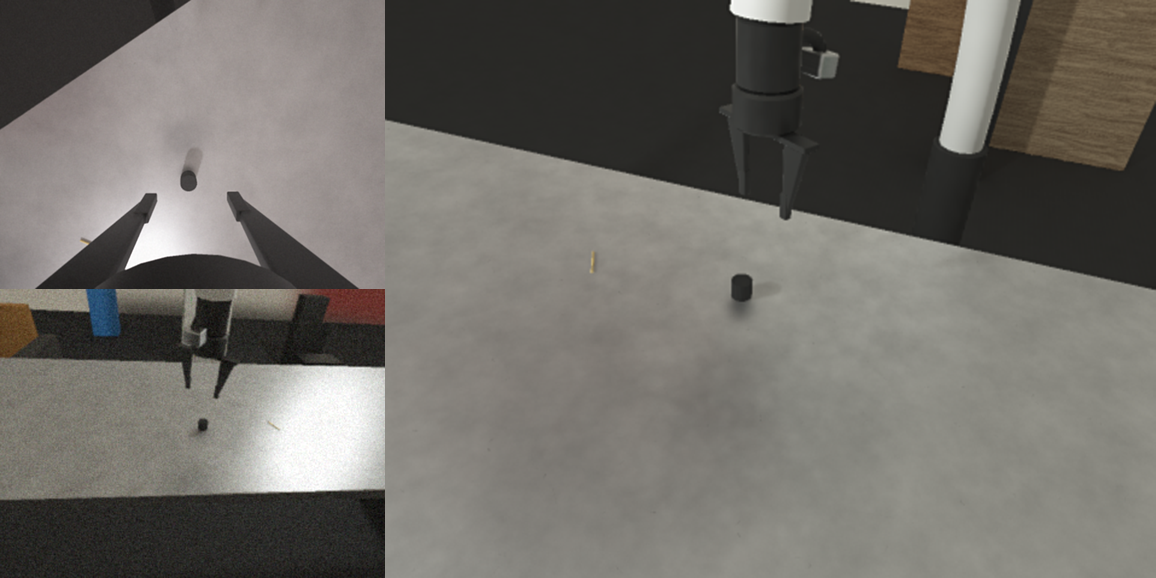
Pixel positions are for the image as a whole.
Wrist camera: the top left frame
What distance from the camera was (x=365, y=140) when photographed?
254mm

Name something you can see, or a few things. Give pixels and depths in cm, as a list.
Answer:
- cap (188, 181): 22.4 cm

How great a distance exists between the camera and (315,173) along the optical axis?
25.8cm

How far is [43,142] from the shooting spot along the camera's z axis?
0.740 feet

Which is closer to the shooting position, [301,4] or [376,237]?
[301,4]

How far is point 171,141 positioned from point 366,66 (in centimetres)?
30.9

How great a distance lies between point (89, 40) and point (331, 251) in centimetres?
128.3

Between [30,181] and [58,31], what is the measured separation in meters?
1.052

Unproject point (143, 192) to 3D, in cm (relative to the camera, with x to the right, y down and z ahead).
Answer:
(-7.6, 7.4, 24.6)

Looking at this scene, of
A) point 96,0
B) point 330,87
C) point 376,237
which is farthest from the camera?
point 96,0

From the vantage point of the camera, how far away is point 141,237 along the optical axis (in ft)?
0.849

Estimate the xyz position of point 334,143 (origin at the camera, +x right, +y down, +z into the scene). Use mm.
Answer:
(226, -1, 252)

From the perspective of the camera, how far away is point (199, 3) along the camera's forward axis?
0.209m

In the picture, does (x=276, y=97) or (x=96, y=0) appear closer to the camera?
(x=276, y=97)

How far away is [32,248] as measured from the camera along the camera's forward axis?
0.822 feet

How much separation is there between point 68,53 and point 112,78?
98.5 centimetres

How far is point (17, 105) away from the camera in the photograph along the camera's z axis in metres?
0.918

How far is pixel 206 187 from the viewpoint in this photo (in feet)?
0.824
